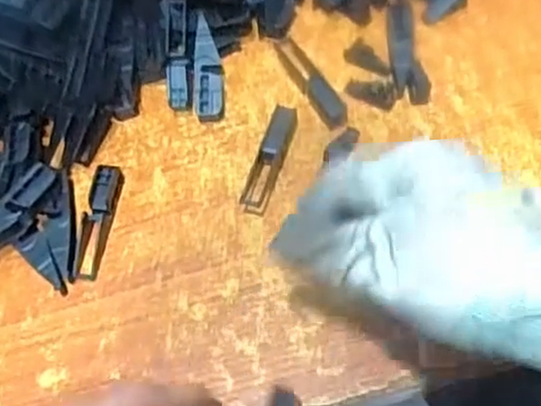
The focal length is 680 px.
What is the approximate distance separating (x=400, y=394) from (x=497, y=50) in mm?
223

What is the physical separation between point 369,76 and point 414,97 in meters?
0.031

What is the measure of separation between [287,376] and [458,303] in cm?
11.4

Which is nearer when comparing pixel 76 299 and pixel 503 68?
pixel 76 299

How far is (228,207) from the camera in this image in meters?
0.381

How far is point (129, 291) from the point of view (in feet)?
1.189

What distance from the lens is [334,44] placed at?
16.98 inches

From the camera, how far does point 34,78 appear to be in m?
0.399

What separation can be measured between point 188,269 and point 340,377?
0.327 ft

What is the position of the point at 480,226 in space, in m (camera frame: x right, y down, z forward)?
(0.077, 0.009, 0.247)

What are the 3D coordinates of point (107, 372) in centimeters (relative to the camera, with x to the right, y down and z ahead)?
(-8.2, 8.6, 34.2)

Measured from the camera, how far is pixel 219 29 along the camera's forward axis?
0.430 m

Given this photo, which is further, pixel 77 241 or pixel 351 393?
pixel 77 241

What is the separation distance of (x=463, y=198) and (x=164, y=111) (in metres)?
0.223

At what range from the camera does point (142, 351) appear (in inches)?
13.59

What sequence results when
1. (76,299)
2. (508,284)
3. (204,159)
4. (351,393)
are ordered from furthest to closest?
1. (204,159)
2. (76,299)
3. (351,393)
4. (508,284)

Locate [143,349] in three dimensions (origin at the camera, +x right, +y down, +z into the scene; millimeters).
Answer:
(-65, 75, 346)

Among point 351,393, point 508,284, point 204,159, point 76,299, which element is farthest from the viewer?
point 204,159

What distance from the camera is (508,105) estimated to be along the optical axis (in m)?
0.397

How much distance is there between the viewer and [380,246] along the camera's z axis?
261 millimetres

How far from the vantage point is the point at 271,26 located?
431 mm

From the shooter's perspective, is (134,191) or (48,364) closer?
(48,364)

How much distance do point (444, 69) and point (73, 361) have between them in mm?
273
